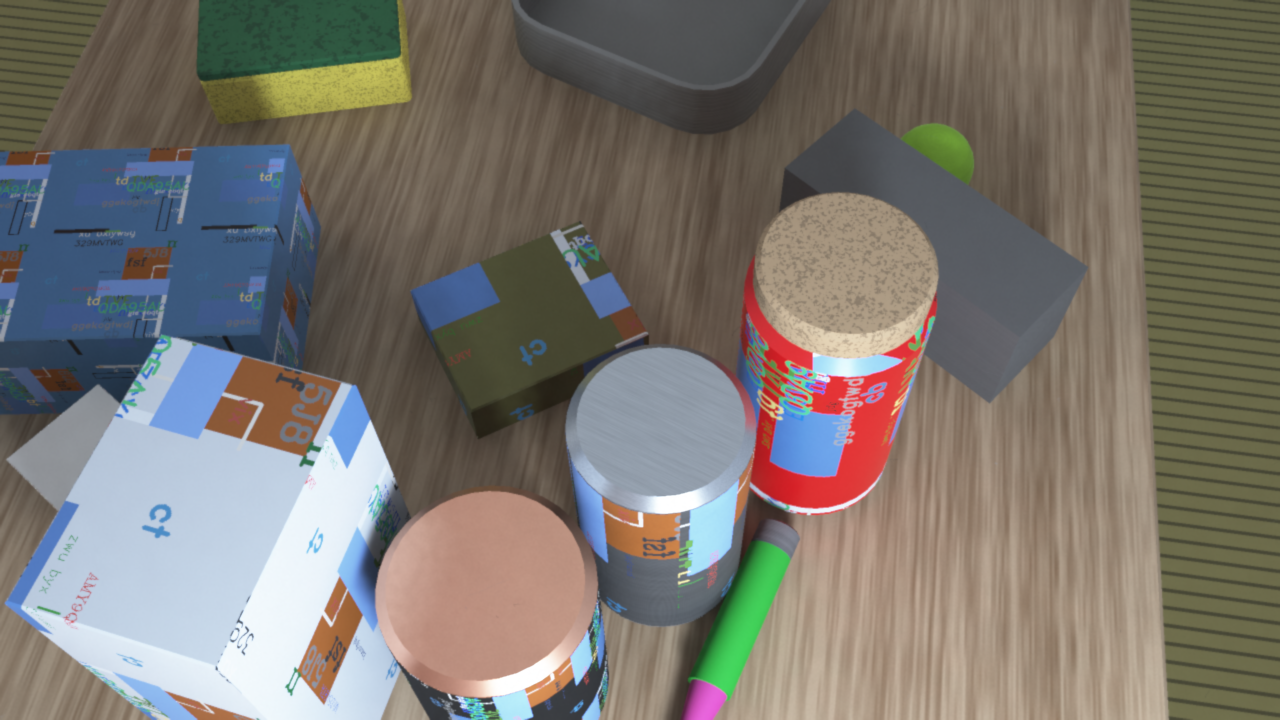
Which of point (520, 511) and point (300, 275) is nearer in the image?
point (520, 511)

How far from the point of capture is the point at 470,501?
43.6 centimetres

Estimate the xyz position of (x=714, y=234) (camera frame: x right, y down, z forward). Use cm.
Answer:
(3.7, -6.2, 62.8)

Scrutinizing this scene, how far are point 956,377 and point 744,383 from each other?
13.8 cm

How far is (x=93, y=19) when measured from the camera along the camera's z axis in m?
1.73

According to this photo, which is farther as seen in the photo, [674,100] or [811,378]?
[674,100]

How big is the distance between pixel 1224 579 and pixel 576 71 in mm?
967

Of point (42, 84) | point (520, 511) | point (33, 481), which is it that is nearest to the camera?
point (520, 511)

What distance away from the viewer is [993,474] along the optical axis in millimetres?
560

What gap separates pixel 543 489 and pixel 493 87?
9.36 inches

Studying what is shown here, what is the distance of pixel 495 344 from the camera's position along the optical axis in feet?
1.86

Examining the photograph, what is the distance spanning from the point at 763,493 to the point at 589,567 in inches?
5.41

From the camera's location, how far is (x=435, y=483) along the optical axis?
0.56 meters

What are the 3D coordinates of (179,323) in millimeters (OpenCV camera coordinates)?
(-191, -15, 530)

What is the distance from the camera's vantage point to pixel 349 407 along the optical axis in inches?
15.53

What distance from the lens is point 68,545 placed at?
0.37m

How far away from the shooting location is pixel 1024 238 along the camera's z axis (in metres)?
0.55
